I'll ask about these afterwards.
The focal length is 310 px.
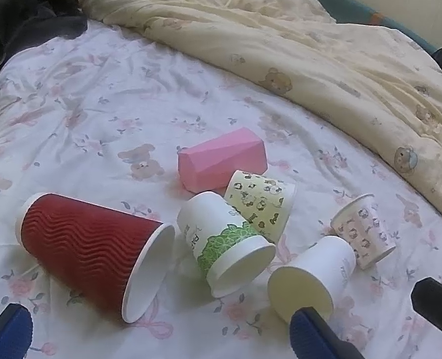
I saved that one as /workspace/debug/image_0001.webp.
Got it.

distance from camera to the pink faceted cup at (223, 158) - 0.35 m
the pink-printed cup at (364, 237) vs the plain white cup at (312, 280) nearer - the plain white cup
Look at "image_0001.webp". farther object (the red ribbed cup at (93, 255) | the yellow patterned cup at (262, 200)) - the yellow patterned cup
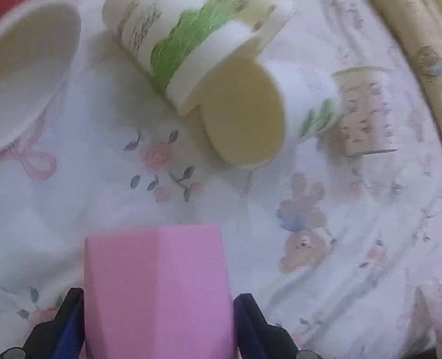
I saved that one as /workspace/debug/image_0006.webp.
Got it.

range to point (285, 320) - 0.20 m
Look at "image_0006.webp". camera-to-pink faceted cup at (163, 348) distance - 0.08 m
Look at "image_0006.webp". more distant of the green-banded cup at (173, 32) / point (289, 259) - point (289, 259)
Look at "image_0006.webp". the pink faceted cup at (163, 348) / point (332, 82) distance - 0.20 m
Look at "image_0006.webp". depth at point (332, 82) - 0.20 m
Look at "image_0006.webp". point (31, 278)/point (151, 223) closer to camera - point (31, 278)
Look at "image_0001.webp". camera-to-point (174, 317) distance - 0.25 m
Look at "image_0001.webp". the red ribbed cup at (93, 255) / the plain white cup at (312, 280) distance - 0.18 m
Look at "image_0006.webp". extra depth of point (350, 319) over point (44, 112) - 0.08 m
